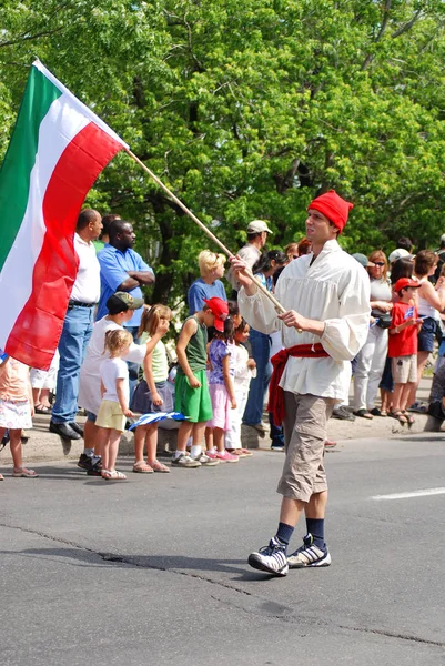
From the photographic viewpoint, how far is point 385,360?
565 inches

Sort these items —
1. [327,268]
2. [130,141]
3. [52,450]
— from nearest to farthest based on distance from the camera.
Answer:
[327,268] < [52,450] < [130,141]

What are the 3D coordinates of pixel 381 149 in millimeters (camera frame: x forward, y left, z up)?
(25500, -3423, 3962)

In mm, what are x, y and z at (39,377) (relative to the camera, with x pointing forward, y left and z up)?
(11945, 1850, -454)

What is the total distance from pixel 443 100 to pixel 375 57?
3022mm

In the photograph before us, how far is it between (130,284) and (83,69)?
26.8 ft

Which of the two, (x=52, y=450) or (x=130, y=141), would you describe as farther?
(x=130, y=141)

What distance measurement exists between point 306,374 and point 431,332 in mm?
8669

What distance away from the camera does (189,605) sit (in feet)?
18.3

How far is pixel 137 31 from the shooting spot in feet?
55.8

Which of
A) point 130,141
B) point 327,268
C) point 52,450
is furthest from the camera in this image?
point 130,141

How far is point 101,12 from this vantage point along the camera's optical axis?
16.8 meters

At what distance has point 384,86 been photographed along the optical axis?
28.1 m

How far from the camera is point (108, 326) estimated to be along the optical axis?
10.2 m

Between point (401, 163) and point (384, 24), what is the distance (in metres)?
5.21

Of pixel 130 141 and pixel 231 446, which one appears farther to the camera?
pixel 130 141

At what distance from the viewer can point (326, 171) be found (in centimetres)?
2448

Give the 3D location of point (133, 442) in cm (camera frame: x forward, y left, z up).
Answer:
(1138, 85, -105)

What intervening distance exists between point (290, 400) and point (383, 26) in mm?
23525

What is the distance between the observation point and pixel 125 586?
5.89 m

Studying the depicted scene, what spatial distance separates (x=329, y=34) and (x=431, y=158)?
3.53m

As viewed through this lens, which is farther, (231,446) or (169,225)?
(169,225)

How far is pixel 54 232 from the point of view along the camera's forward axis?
686 centimetres
